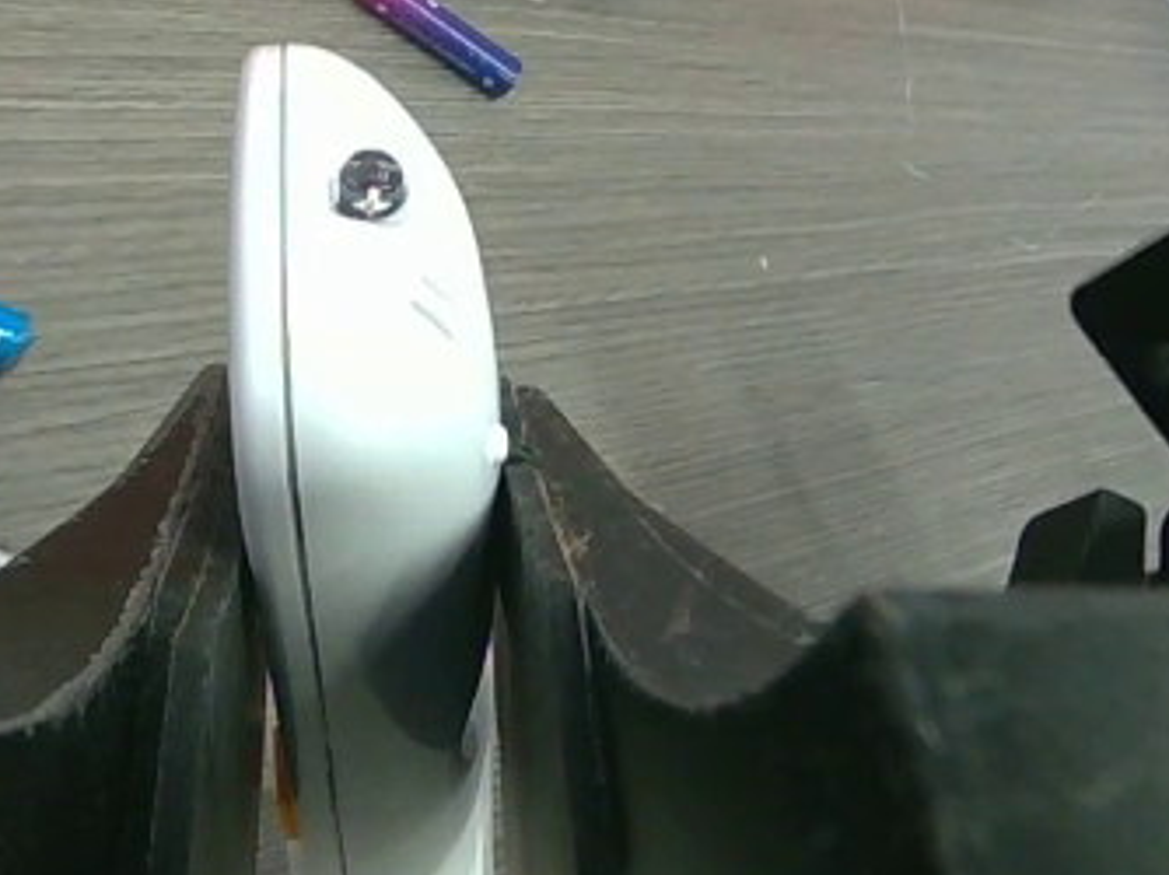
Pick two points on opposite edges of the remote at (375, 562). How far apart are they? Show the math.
Actual size ≈ 1.9 cm
Endpoints: (249, 569), (490, 556)
Size in the image = sqrt((490 - 249)^2 + (569 - 556)^2) = 241 px
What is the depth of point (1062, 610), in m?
0.035
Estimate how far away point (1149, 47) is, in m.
0.584
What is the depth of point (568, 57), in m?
0.355
